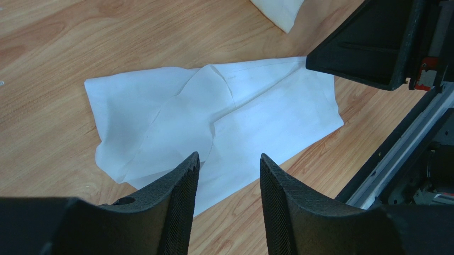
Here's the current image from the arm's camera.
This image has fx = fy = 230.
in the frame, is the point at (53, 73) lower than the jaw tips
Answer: No.
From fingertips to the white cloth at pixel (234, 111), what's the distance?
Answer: I estimate 6.1 cm.
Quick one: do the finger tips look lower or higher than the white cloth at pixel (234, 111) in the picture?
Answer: In the picture, the finger tips appear lower than the white cloth at pixel (234, 111).
